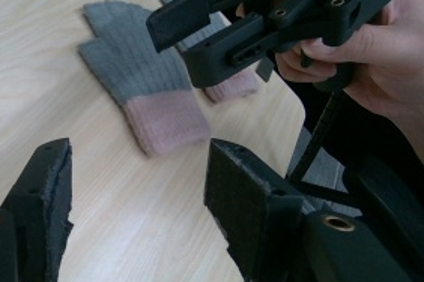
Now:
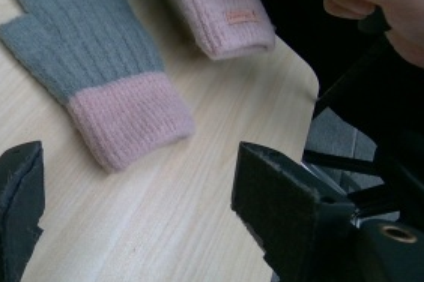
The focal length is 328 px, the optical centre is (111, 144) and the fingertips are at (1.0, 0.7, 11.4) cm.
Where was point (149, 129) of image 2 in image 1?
[181, 130]
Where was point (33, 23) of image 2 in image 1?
[103, 44]
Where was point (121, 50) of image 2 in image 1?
[162, 71]
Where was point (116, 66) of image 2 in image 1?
[159, 83]
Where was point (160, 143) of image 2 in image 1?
[187, 140]
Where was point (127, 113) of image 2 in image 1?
[166, 117]
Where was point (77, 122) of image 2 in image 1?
[131, 118]
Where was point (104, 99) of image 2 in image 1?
[151, 105]
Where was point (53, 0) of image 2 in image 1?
[116, 29]
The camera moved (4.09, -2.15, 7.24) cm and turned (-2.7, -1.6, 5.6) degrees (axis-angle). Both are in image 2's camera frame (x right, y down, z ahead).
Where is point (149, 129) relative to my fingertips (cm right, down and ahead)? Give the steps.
In image 1: (181, 130)
Lens distortion: small
Corrected for the turn = (181, 130) rotated by (2.7, 1.6, -5.6) degrees = (188, 107)
Parallax in x = 188 - 149 = 39 px
Pixels from centre = 188 - 111 = 77 px
Depth = (focal length · move right - pixels from centre · move ahead) / parallax = (328 · 4.09 - 77 · 7.24) / 39 = (1341.52 - 557.48) / 39 = 784.04 / 39 = 20.1 cm
Right of the camera = (x - centre x) · depth / focal length = (149 - 111) · 20.1 / 328 = 2.3 cm
Down from the camera = (y - centre y) · depth / focal length = (129 - 144) · 20.1 / 328 = -0.9 cm
From the fingertips = (right, down, depth) - fingertips = (2.3, -0.9, 20.1) - (1.0, 0.7, 11.4) = (1.3, -1.6, 8.7) cm
Would the fingertips close on that exact spot? no
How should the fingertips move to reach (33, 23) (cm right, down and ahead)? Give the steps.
In image 1: (103, 44)
Lens distortion: small
Corrected for the turn = (103, 44) rotated by (2.7, 1.6, -5.6) degrees = (101, 28)
Parallax in x = 101 - 33 = 68 px
Pixels from centre = 101 - 111 = -10 px
Depth = (focal length · move right - pixels from centre · move ahead) / parallax = (328 · 4.09 - (-10) · 7.24) / 68 = (1341.52 - (-72.4)) / 68 = 1413.92 / 68 = 20.8 cm
Right of the camera = (x - centre x) · depth / focal length = (33 - 111) · 20.8 / 328 = -4.9 cm
Down from the camera = (y - centre y) · depth / focal length = (23 - 144) · 20.8 / 328 = -7.7 cm
From the fingertips = (right, down, depth) - fingertips = (-4.9, -7.7, 20.8) - (1.0, 0.7, 11.4) = (-5.9, -8.4, 9.4) cm
Would the fingertips close on that exact spot? no
